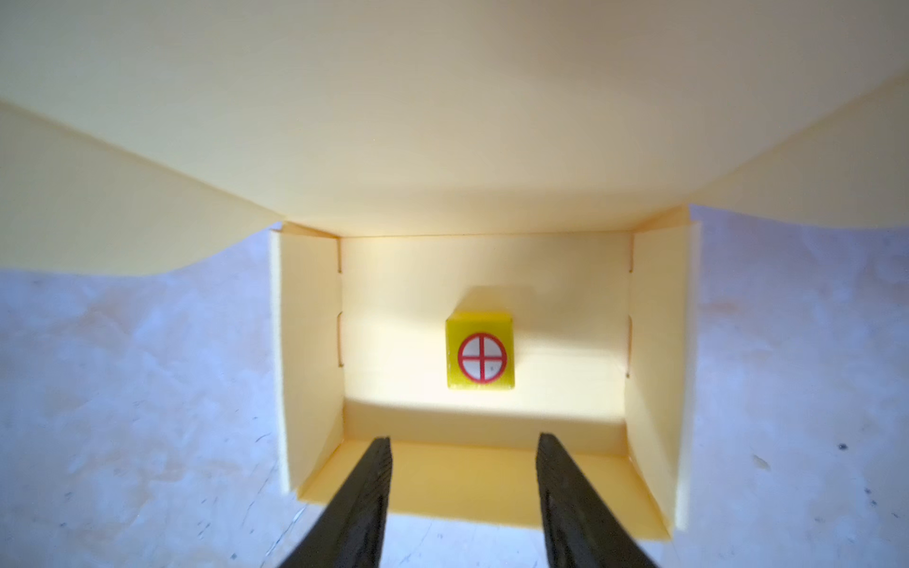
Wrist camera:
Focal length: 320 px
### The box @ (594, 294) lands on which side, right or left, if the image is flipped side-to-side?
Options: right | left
left

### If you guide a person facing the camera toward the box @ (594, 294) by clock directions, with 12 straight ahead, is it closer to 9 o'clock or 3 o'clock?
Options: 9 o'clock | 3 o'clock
9 o'clock

